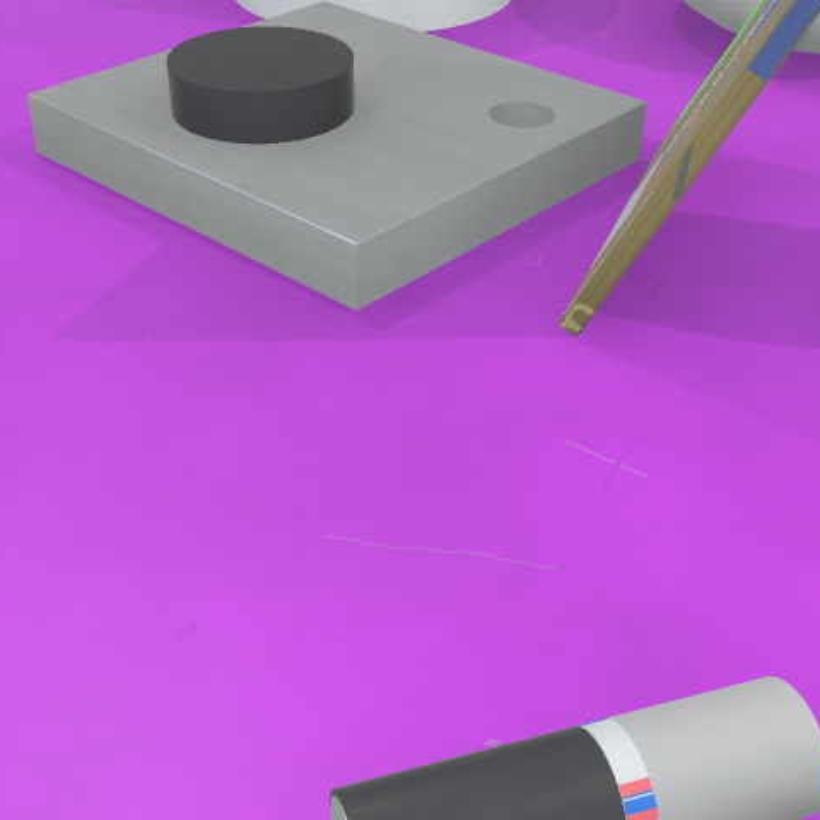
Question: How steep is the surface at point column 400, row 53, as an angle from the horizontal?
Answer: Approx. 0 deg

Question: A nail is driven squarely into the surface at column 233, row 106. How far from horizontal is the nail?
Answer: Approx. 0 deg

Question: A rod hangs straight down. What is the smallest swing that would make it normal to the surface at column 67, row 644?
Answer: Approx. 0 deg

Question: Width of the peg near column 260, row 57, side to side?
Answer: Approx. 2.1 inches

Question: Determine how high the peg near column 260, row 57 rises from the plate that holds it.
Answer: Approx. 0.6 inches

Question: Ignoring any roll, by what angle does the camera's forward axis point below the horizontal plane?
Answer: Approx. 35 deg

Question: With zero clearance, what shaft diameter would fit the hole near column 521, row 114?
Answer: Approx. 0.8 inches

